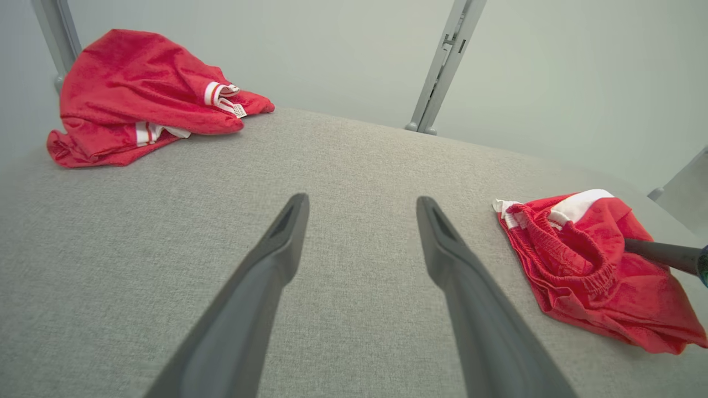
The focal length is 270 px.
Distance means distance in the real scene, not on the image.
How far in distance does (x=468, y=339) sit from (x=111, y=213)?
303 millimetres

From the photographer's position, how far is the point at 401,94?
801 mm

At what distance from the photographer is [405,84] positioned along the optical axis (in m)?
0.782

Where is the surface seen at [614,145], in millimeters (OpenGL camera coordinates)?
(904, 157, -894)

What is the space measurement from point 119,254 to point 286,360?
0.161 meters

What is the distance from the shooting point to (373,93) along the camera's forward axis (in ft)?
2.609

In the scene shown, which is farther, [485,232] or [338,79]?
[338,79]

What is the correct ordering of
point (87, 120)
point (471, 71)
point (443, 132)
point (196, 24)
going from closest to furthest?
point (87, 120) → point (196, 24) → point (471, 71) → point (443, 132)

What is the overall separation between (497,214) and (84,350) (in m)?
0.408

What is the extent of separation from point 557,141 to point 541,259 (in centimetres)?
82.1

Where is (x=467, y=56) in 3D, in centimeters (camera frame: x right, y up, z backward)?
(31.5, 37.0, -73.4)

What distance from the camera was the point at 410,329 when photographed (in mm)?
218

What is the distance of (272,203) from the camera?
0.280 meters

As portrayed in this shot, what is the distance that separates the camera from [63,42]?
60.8cm

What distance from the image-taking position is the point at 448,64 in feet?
2.453

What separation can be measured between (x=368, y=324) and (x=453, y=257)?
6.47 inches

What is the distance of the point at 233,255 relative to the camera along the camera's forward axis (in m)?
0.231

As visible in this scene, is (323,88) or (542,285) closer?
(542,285)

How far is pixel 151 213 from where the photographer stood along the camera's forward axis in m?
0.244

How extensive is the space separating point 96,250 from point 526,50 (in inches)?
37.62

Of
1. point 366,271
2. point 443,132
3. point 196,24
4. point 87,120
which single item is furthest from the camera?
point 443,132

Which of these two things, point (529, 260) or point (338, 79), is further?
point (338, 79)

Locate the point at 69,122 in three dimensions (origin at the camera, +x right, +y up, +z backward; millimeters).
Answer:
(-292, 69, -262)
